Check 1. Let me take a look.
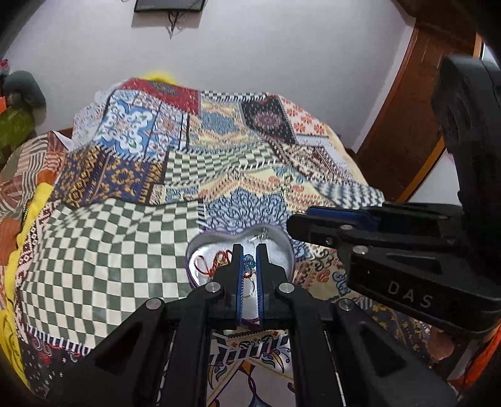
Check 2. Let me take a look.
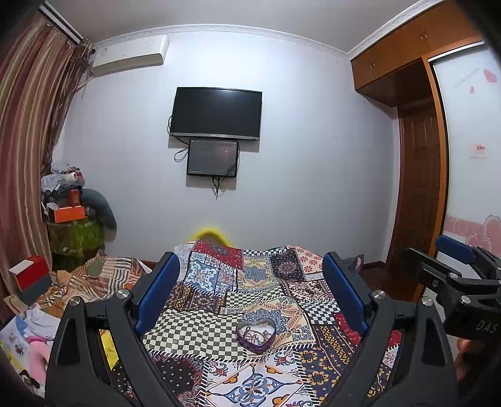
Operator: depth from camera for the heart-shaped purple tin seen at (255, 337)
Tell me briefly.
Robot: Close to 0.379 metres.
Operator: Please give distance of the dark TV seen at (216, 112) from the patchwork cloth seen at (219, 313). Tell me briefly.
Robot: Looks like 1.385 metres.
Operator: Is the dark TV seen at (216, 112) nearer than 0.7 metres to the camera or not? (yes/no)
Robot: No.
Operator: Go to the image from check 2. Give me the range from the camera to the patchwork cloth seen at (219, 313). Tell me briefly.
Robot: 0.515 metres, roughly.
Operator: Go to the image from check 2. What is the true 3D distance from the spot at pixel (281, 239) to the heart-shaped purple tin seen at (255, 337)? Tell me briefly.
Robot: roughly 1.339 metres
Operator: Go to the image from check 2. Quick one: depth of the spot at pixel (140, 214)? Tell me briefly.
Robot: 1.461 metres from the camera.
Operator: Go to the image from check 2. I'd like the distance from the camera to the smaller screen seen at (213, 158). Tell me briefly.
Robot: Around 1.442 metres.
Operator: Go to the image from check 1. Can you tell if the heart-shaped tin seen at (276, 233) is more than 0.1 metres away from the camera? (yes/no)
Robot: Yes.
